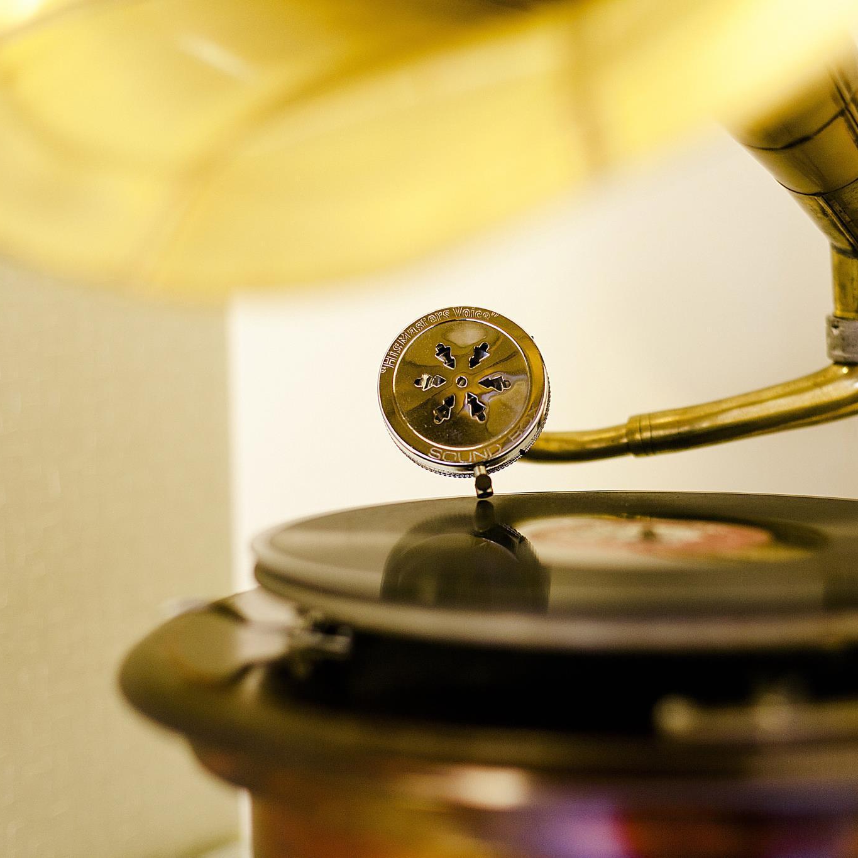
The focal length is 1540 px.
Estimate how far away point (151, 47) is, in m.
0.411
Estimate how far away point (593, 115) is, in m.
0.368
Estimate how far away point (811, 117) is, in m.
0.497
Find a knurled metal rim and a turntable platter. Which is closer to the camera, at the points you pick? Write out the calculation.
Knurled metal rim: pixel (517, 430), depth ≈ 56.8 cm
Turntable platter: pixel (654, 570), depth ≈ 45.9 cm
Depths: 45.9 < 56.8
Closer to the camera: turntable platter
